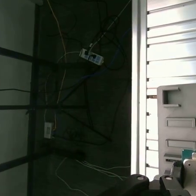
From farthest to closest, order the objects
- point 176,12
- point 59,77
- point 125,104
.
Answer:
point 59,77, point 125,104, point 176,12

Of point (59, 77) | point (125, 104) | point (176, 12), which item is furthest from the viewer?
point (59, 77)

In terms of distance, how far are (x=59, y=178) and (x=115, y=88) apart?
3.188ft

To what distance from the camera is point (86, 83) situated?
1.44m

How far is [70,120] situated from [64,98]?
0.682ft

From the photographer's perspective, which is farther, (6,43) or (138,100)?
(6,43)

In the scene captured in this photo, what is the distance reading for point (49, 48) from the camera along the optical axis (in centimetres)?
167.4

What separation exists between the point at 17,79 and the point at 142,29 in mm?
1449

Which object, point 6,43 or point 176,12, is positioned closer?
point 176,12

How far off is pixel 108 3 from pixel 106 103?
2.584 feet

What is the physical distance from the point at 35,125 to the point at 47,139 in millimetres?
213

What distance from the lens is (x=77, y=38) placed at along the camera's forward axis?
150.7cm

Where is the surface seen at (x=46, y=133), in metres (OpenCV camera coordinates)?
(-0.501, 0.349, 1.668)

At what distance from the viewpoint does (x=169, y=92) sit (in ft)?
1.12

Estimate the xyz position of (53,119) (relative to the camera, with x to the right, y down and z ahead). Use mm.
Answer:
(-423, 202, 1631)

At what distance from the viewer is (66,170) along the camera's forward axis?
1509 mm

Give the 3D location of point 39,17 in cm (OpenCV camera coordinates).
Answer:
(-59.1, -82.0, 177.8)

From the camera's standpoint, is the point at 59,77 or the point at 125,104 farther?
the point at 59,77

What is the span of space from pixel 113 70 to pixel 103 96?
0.697 feet

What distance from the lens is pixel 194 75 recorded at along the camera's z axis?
1.056 feet

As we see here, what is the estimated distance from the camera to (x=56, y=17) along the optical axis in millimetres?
1664

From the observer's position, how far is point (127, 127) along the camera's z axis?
48.47 inches

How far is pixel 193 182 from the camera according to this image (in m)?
0.13
